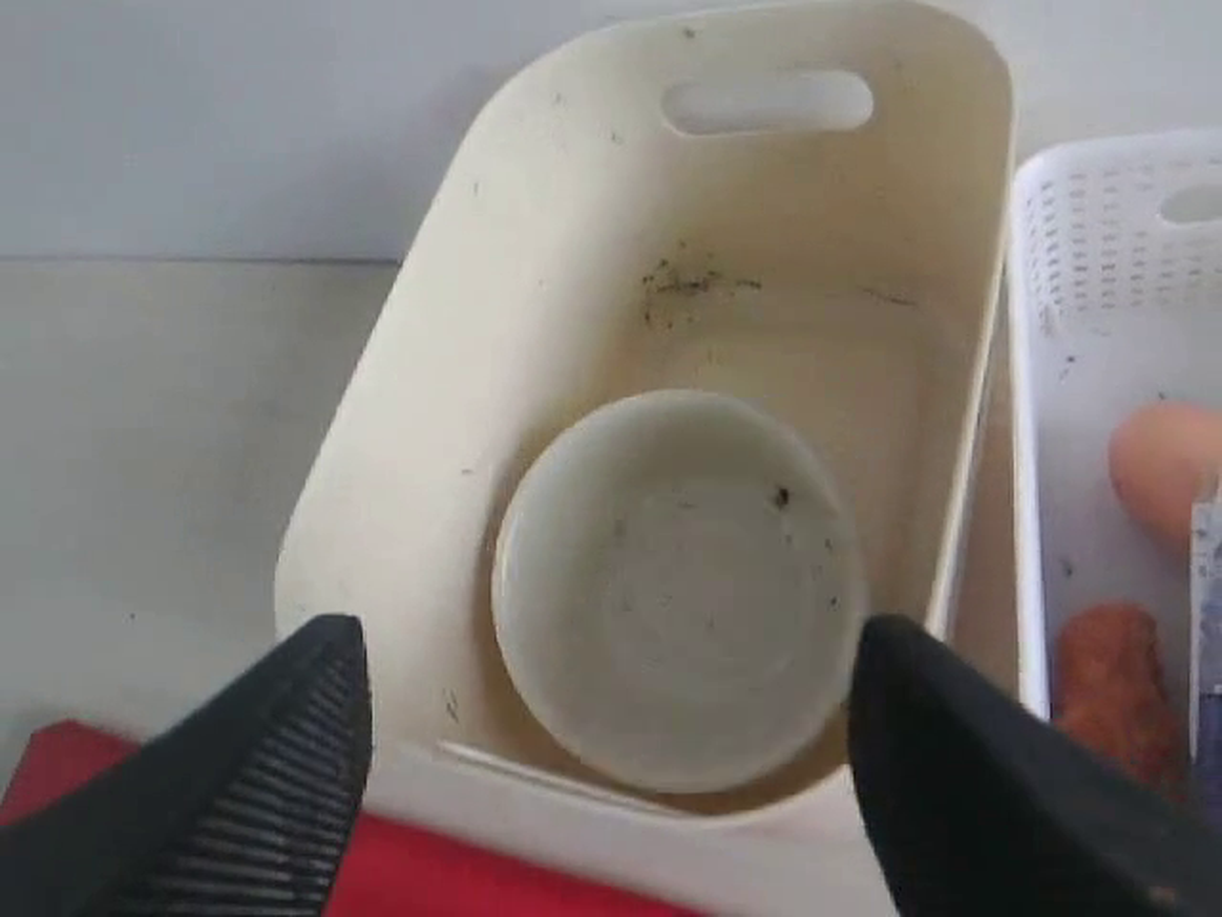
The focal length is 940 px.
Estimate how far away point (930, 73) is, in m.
0.294
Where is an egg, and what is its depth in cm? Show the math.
Pixel: (1165, 453)
Opposite edges: (1139, 522), (1186, 403)
Apparent size = √((1186 − 1139)² + (522 − 403)²) = 128 px
Actual size ≈ 4.3 cm
Distance = focal length × actual size / apparent size = 940 × 4.3 / 128 = 31.6 cm
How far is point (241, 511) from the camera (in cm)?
48.2
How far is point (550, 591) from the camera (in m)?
0.377
